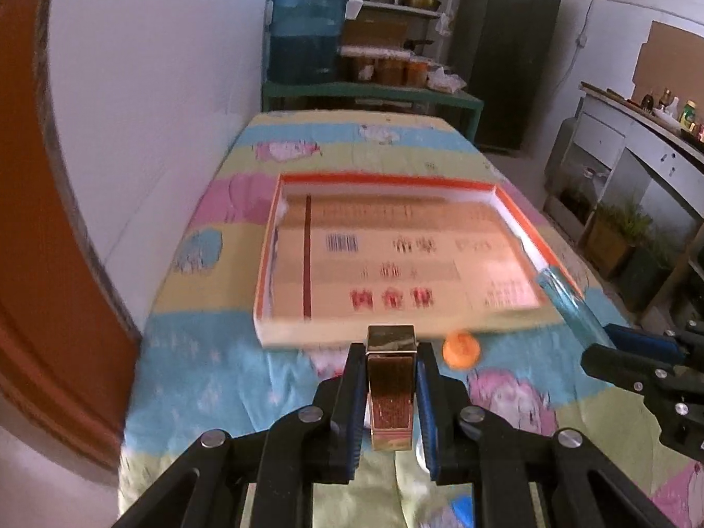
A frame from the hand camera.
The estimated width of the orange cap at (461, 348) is 3.0 cm.
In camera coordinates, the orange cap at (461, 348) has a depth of 24.2 cm.
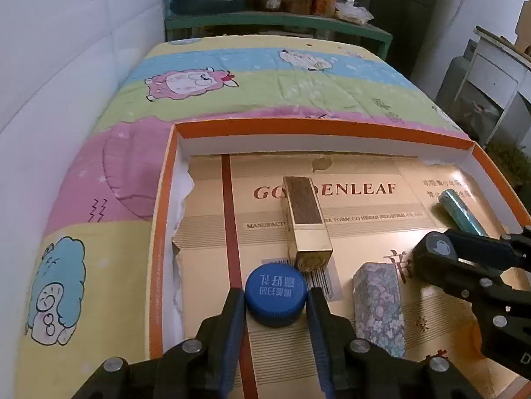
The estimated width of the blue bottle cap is 2.8 cm.
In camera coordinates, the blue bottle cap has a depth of 11.9 cm.
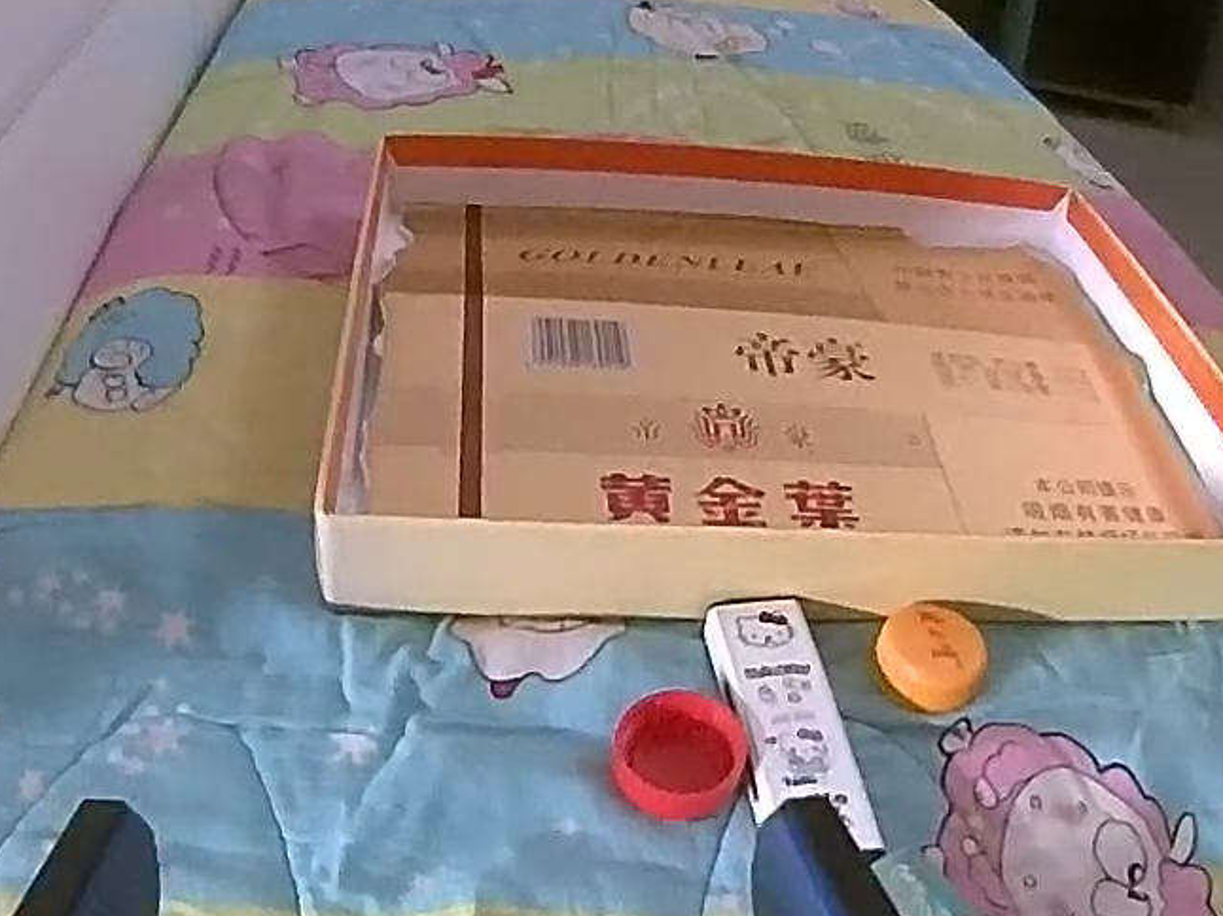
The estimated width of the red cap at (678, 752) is 3.2 cm.
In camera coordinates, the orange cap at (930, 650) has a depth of 27.6 cm.
